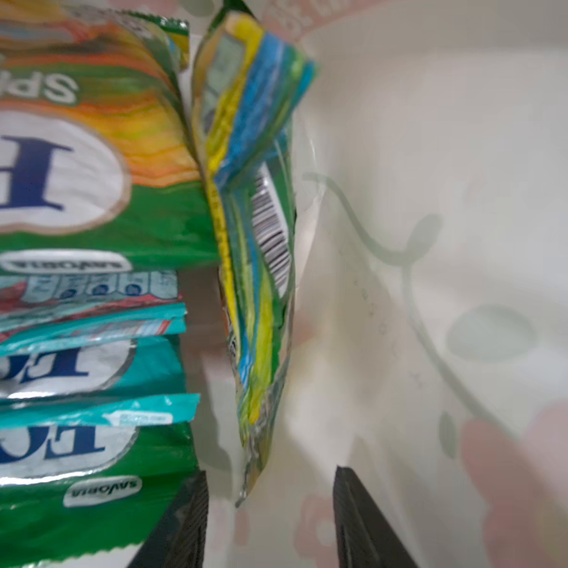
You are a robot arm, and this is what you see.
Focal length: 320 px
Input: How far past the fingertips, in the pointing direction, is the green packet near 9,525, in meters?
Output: 0.005 meters.
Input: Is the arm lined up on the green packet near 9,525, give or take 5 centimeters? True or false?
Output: False.
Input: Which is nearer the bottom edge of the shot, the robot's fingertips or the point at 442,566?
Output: The point at 442,566.
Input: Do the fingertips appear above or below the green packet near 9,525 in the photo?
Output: Above.
